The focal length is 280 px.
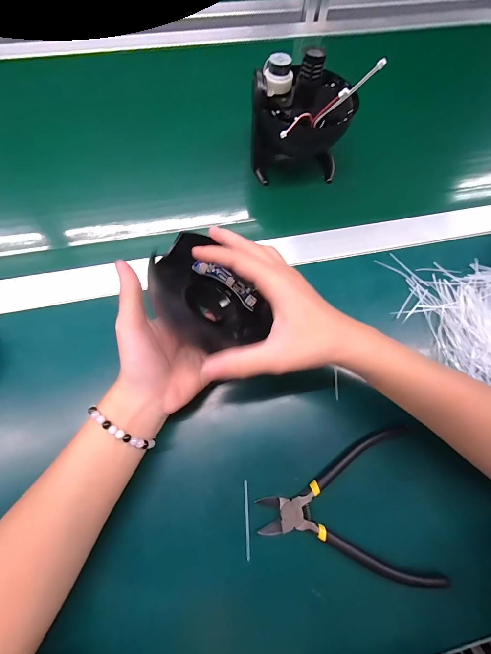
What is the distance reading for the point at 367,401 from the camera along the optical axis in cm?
26.6

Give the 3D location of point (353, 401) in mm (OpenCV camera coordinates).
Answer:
(104, 72, 267)

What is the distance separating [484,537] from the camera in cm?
21.8

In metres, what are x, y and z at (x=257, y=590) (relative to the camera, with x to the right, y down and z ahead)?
(0.010, 0.208, 0.217)

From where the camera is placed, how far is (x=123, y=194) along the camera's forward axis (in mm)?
1120

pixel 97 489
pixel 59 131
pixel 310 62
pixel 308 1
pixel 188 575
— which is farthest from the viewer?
pixel 59 131

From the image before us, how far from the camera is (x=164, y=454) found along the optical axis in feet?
0.784

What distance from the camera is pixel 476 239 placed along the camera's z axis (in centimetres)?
34.3

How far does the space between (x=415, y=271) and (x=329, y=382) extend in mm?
172

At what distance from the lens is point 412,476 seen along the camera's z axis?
246 millimetres

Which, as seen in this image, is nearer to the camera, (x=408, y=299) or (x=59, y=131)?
(x=408, y=299)

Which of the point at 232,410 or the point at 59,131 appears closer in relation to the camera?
the point at 232,410

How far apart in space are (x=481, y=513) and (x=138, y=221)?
1.303 metres

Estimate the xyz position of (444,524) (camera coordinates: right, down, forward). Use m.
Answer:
(0.164, 0.164, 0.228)

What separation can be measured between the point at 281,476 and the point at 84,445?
16.2 cm

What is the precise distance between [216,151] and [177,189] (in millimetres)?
227

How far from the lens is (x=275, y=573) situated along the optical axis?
0.717 feet

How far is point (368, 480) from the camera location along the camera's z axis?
25.2cm

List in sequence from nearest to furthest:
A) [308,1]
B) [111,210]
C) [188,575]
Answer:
1. [188,575]
2. [308,1]
3. [111,210]

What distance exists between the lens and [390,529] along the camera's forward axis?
0.775 feet

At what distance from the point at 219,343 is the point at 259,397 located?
0.090 m

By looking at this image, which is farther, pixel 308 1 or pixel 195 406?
pixel 308 1

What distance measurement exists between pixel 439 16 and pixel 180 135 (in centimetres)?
83.9
